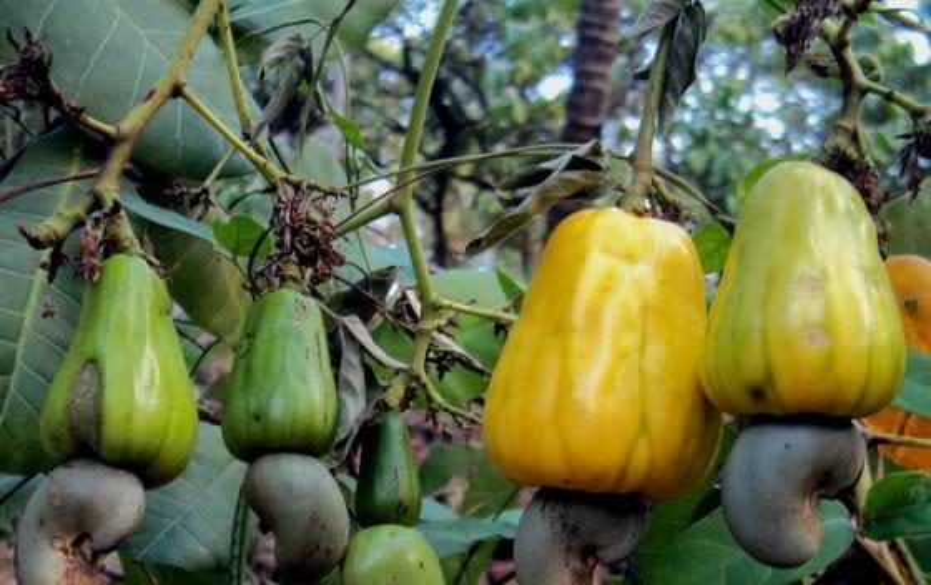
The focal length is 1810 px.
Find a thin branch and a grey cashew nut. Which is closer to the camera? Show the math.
Thin branch: pixel (233, 138), depth ≈ 46.7 cm
Grey cashew nut: pixel (787, 484), depth ≈ 37.8 cm
Comparison: 37.8 < 46.7
Closer to the camera: grey cashew nut
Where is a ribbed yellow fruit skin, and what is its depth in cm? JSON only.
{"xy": [607, 363], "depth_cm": 40.0}
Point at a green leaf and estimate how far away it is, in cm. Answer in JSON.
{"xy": [192, 511], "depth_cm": 54.2}
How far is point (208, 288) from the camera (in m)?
0.579
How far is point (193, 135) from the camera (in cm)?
51.1
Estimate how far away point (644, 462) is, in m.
0.395
